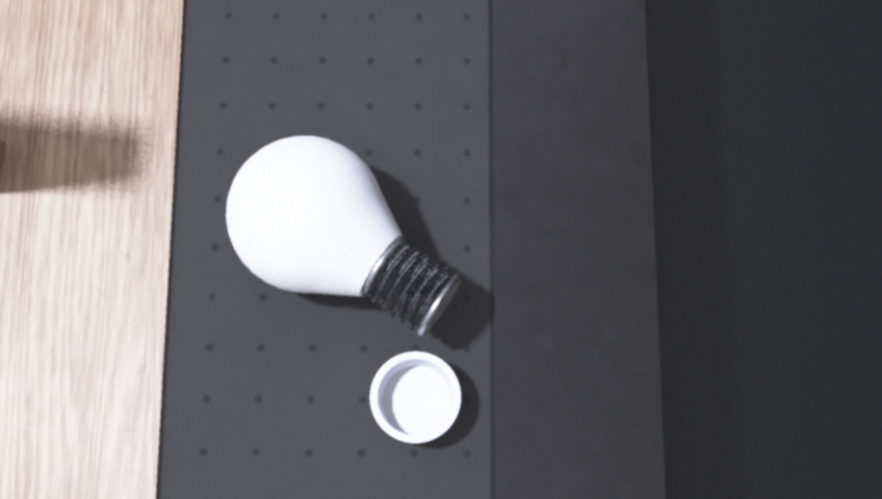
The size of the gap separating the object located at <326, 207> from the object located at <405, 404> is 7 millimeters.
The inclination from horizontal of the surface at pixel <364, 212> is 40 degrees.
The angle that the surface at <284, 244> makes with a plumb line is 53 degrees.
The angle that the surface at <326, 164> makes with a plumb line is 59 degrees.
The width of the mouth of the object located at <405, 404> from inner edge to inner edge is 27 millimeters.
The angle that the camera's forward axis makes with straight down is 14 degrees.
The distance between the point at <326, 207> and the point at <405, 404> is 82 millimeters.
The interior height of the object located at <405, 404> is 12 millimeters.
